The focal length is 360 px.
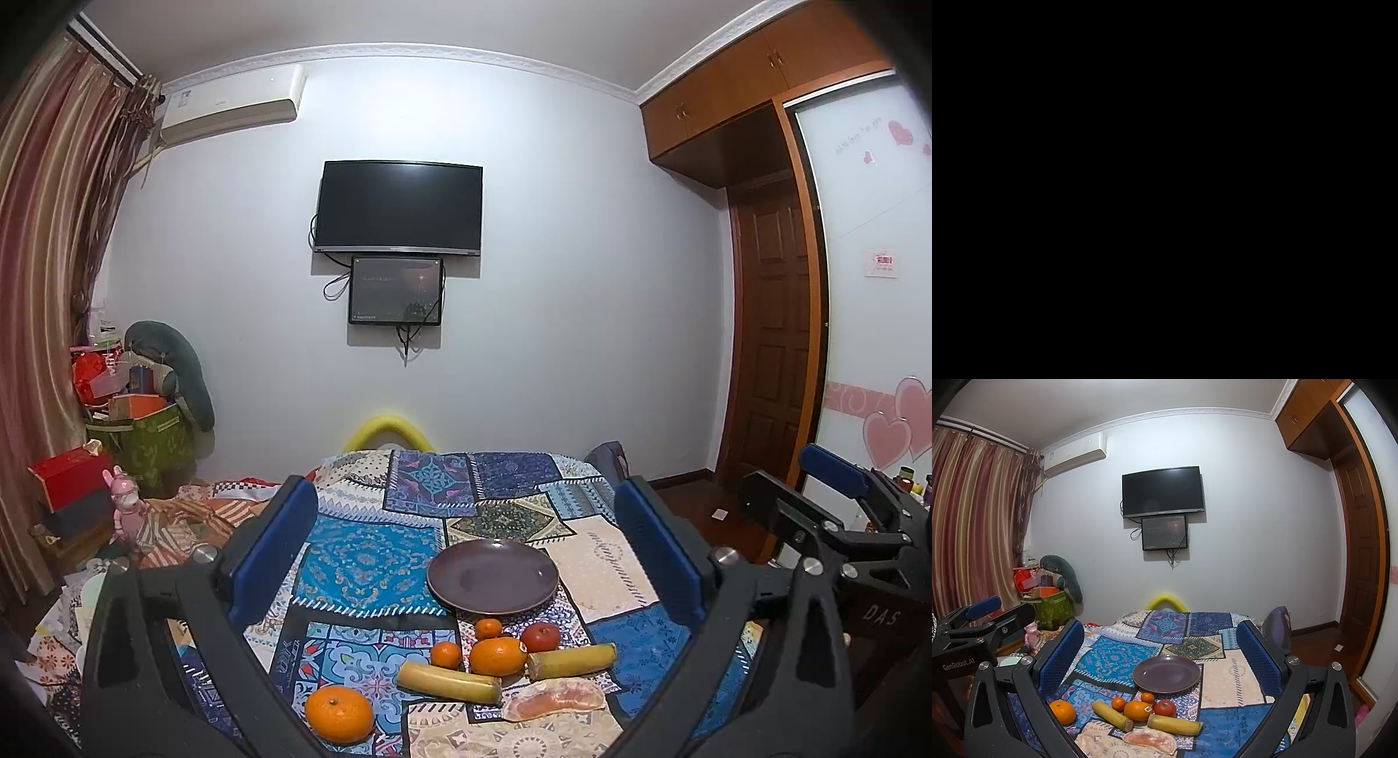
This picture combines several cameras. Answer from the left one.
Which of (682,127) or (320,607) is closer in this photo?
(320,607)

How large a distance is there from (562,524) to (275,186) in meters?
1.759

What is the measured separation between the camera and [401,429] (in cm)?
157.2

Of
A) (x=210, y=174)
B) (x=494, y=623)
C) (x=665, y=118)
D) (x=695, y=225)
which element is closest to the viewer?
(x=494, y=623)

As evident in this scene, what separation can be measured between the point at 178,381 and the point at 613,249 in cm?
222.9

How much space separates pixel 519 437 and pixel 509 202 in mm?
1139

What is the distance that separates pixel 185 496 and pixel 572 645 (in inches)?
44.31

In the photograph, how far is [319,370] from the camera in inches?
59.02

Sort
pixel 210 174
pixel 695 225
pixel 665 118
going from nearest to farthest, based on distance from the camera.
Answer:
pixel 210 174 → pixel 665 118 → pixel 695 225

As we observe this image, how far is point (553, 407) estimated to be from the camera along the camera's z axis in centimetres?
174.2

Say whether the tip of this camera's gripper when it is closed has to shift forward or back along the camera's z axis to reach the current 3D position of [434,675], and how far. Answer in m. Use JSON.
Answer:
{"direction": "forward", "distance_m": 0.143}

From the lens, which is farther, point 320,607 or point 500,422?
point 500,422

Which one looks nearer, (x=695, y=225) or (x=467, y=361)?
(x=467, y=361)

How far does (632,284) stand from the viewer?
1744mm

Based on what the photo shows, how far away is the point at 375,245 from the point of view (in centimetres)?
141.0

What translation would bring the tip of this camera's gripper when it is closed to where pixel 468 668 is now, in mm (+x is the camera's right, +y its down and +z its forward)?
(1, 297, 178)

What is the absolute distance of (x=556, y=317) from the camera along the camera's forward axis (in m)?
1.681

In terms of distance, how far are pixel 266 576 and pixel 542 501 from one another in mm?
749

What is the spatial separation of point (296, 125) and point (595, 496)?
6.497ft

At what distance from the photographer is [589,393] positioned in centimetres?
177.3

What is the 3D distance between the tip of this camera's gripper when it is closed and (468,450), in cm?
158.3

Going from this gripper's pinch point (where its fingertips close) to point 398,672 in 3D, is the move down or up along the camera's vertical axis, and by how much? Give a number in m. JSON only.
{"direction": "down", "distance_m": 0.298}

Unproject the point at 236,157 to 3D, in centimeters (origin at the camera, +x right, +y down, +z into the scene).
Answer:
(-116.1, -109.3, 126.4)

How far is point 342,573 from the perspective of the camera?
452 mm

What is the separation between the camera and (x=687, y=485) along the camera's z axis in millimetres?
2011

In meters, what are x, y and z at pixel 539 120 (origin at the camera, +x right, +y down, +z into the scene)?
(0.381, -1.364, 1.529)

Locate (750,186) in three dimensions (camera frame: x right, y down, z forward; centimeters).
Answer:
(179.6, -120.6, 150.7)
